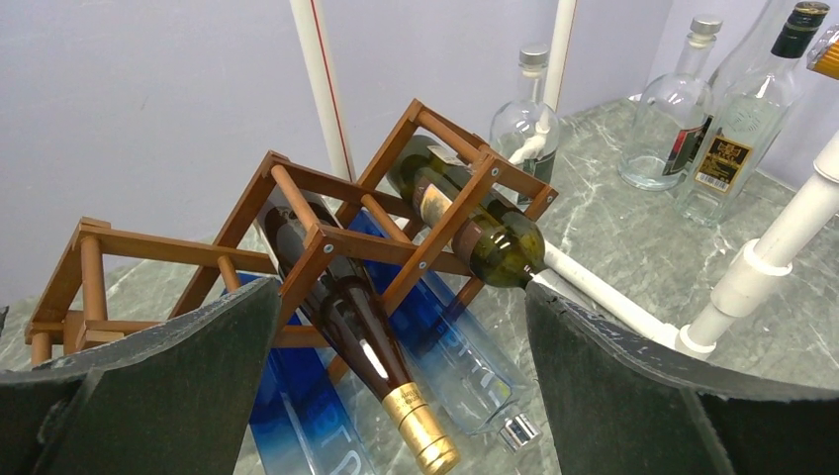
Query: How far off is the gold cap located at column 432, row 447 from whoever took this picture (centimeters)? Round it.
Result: The depth is 29 cm.
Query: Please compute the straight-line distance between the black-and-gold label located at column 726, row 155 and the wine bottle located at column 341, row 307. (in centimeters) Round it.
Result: My estimate is 51 cm.
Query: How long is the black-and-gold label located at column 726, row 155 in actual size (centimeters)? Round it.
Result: Best guess, 6 cm.
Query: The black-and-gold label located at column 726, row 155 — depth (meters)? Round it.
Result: Looks like 0.53 m.
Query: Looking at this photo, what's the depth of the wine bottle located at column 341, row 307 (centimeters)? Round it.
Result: It's about 36 cm away.
